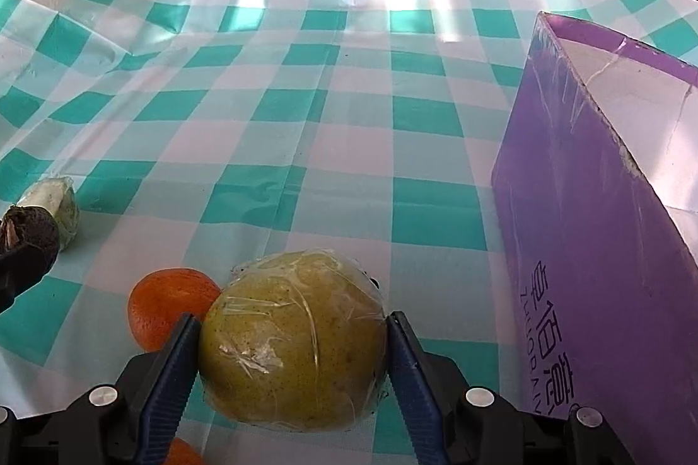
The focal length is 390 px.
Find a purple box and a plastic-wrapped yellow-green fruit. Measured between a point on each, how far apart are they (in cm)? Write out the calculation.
Purple box: at (600, 223), depth ≈ 8.5 cm
Plastic-wrapped yellow-green fruit: at (292, 340), depth ≈ 9.7 cm
Offset across the image ≈ 9.3 cm
Depth offset = 9.7 - 8.5 = 1.2 cm
Total distance = √(offset across the image² + depth offset²) = √(9.3² + 1.2²) = 9.4 cm
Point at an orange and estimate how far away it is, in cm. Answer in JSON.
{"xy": [166, 295], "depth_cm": 15.2}
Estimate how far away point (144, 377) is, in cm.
8.3
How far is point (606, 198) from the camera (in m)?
0.08
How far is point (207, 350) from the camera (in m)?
0.10
